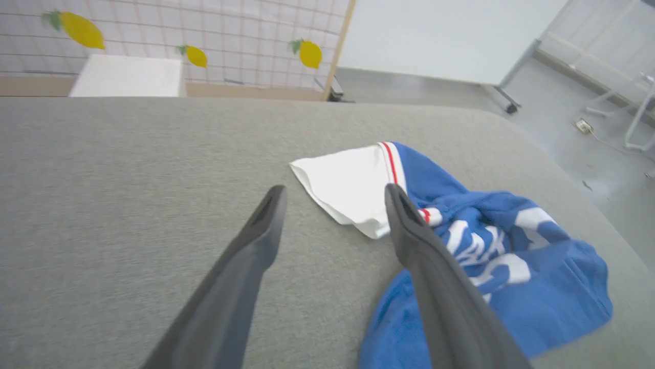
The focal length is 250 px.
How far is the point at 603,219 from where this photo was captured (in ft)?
1.334

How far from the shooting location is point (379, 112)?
0.406 m

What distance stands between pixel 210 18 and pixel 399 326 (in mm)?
776

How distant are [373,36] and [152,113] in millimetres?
964

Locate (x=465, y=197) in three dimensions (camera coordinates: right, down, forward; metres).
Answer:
(0.131, 0.021, 0.232)

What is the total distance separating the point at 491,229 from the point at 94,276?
307 mm

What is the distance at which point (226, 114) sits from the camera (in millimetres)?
302

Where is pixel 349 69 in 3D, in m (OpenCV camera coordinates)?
(0.101, -0.468, 1.110)

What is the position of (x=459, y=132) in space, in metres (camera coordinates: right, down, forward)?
(0.230, -0.073, 0.430)

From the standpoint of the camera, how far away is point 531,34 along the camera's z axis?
1.240 meters

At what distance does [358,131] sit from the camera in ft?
1.132

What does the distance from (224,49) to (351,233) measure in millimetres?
704

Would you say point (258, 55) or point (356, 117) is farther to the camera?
point (258, 55)

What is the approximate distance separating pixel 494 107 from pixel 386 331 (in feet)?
5.436

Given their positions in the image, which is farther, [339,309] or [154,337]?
[339,309]

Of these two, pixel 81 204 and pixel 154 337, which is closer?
pixel 154 337

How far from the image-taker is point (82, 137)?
224mm

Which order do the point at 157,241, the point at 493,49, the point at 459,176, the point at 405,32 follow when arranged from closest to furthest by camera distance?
1. the point at 157,241
2. the point at 459,176
3. the point at 405,32
4. the point at 493,49

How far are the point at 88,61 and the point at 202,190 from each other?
0.689 meters

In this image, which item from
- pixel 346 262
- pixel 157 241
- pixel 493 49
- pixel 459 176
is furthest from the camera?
pixel 493 49

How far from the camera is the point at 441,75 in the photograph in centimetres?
128.5

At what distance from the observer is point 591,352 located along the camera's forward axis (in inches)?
9.08

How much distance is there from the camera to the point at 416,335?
0.595 feet
